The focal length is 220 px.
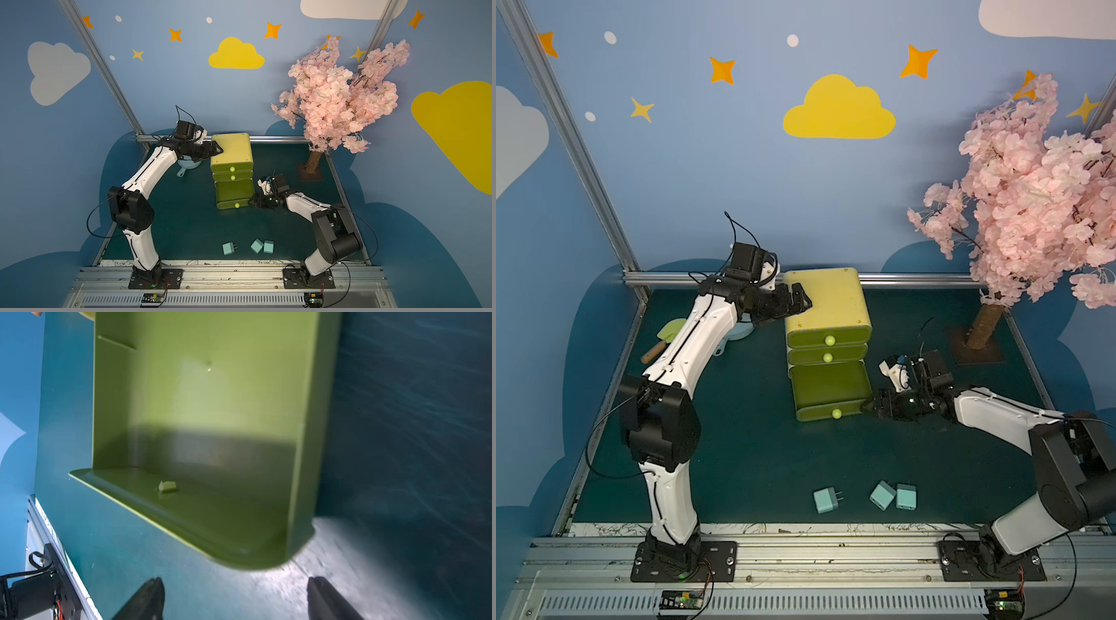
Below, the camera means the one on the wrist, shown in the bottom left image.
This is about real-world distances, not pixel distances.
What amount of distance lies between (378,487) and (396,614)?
56mm

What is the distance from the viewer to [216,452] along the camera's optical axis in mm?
159

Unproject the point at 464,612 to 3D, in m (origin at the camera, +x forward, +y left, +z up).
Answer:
(0.094, -0.089, -0.056)

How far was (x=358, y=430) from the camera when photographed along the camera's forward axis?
11.7 cm

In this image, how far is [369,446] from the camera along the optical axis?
0.114 metres

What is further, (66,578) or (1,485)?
(1,485)

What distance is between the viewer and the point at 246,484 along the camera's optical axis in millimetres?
147

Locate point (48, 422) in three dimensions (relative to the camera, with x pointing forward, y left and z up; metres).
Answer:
(0.454, 0.445, 0.090)

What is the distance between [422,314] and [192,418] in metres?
0.140

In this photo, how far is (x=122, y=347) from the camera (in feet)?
0.630

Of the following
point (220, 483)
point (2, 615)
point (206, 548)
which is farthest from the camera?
point (2, 615)

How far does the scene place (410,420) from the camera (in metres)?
0.106

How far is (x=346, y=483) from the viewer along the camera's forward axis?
0.392 ft

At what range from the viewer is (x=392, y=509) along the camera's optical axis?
0.108 m

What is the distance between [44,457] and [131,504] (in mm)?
534

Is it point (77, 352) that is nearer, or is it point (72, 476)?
point (72, 476)

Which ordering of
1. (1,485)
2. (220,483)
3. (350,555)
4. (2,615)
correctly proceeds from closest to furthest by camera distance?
(350,555)
(220,483)
(2,615)
(1,485)

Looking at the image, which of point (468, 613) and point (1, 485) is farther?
point (1, 485)

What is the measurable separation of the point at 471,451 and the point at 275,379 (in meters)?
0.093

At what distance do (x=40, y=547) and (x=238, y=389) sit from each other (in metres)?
0.660

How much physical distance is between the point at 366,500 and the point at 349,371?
62 millimetres

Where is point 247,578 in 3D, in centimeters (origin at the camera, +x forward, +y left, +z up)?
(15.2, 0.0, -7.5)

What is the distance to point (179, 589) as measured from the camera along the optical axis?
0.627ft
